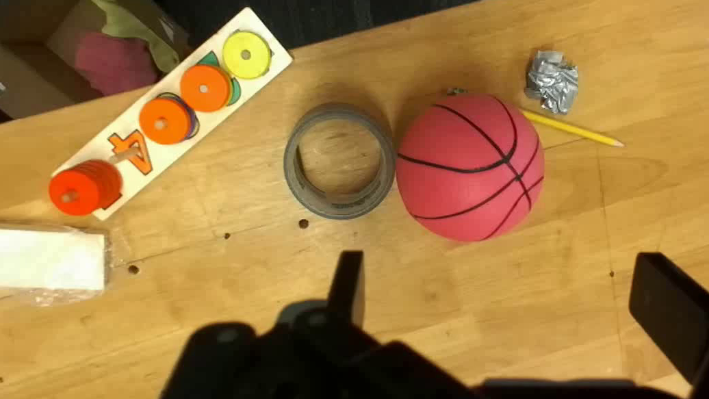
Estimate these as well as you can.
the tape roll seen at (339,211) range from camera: 43.0 centimetres
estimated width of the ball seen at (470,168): 11.0 centimetres
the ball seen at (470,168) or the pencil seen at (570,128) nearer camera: the ball
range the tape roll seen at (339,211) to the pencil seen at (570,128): 22.6 centimetres
